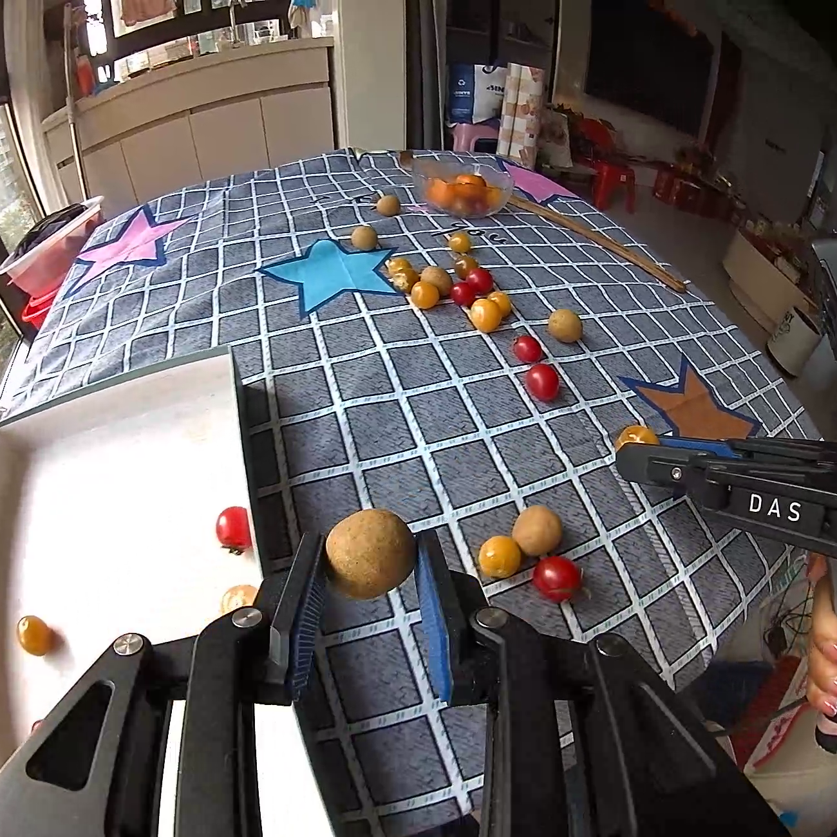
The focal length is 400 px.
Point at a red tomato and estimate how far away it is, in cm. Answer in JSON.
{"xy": [233, 528], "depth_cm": 17.6}
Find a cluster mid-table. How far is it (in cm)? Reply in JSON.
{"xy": [463, 290], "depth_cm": 29.1}
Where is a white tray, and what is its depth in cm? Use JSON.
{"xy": [109, 451], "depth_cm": 22.1}
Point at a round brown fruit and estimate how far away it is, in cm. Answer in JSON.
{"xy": [370, 552], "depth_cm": 10.6}
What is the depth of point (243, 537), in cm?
17.6
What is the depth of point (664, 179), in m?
2.040
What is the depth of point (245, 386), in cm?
25.4
